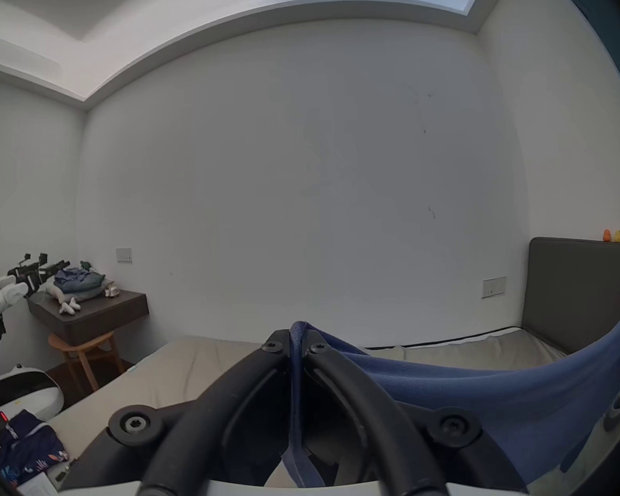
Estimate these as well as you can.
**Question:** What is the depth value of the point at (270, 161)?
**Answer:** 98.5 cm

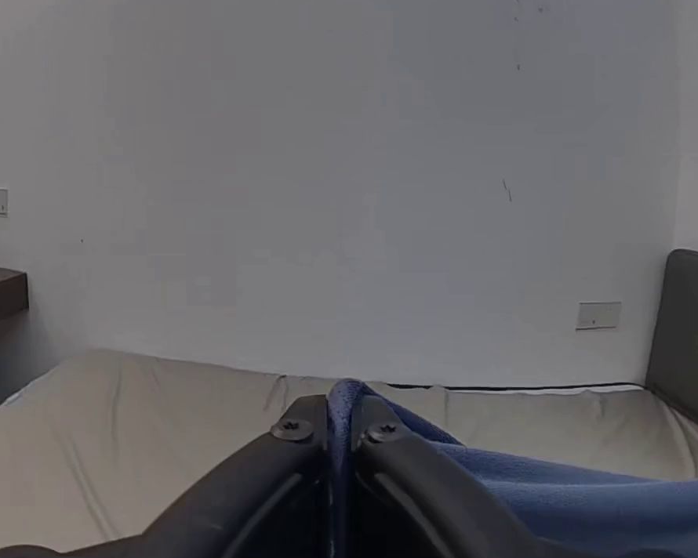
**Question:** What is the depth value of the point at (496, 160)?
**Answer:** 127.6 cm

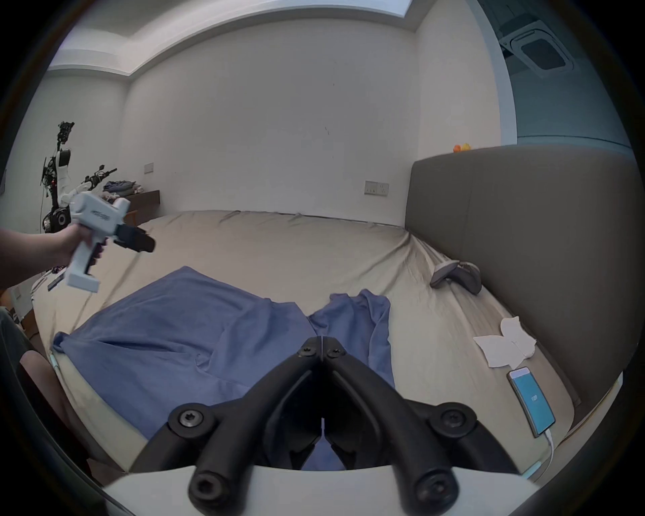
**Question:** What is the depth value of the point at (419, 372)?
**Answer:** 24.7 cm

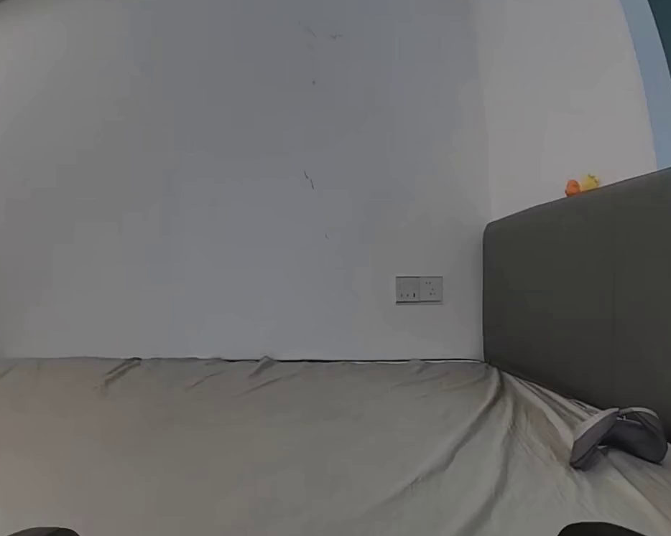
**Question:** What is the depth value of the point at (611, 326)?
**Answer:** 72.3 cm

